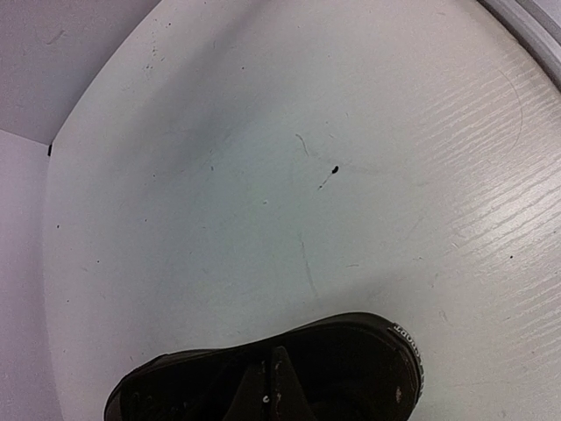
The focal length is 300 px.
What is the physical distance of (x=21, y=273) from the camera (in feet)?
1.438

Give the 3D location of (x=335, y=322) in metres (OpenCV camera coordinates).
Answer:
(0.030, 0.056, 0.133)

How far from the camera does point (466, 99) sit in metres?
0.127

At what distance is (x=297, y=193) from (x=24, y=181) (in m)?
0.673

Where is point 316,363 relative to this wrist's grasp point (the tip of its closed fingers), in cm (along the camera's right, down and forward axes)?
(1.9, 1.8, 2.4)

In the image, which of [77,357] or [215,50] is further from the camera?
[77,357]

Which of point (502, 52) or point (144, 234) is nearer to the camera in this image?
point (502, 52)

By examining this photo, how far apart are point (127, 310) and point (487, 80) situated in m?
0.330

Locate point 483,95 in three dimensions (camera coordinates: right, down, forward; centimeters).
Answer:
(10.9, -5.7, 12.2)

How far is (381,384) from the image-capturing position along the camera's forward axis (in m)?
0.108

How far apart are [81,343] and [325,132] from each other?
0.384 meters

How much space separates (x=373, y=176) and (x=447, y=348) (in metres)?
0.094

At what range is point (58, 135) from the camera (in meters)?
0.540

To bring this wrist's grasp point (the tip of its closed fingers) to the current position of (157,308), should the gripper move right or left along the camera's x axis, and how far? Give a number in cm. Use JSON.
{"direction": "left", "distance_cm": 9.7}

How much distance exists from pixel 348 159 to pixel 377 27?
9.4 centimetres

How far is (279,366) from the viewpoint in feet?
0.254

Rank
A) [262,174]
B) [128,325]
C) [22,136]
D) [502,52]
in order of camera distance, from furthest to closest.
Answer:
[22,136], [128,325], [262,174], [502,52]

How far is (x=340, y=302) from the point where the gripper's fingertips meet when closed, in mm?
63

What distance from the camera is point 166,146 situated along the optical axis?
260mm

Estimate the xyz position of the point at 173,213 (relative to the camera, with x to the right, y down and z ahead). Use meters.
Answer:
(-0.080, 0.007, 0.234)

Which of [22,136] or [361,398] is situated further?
[22,136]

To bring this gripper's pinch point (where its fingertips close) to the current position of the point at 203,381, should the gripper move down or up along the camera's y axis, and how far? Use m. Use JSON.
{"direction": "down", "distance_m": 0.048}

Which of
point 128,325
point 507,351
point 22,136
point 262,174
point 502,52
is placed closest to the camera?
point 507,351

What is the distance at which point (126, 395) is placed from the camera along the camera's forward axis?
0.171m

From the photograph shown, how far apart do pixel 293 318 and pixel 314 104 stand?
0.129 m

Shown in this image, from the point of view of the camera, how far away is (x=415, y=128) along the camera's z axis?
0.141 metres

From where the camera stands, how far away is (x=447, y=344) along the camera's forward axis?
0.112 meters
